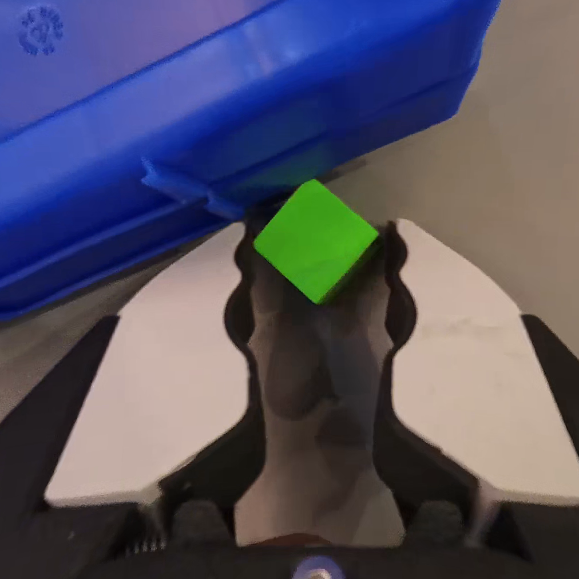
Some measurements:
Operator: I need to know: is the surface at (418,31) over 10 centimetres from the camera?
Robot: no
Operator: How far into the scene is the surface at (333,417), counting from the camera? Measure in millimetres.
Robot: 149
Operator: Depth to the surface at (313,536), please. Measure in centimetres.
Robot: 15.0
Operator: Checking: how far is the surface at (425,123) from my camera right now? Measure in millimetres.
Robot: 109
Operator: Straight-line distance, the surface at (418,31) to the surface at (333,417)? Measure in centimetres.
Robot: 11.4
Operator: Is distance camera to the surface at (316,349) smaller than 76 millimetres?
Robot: no
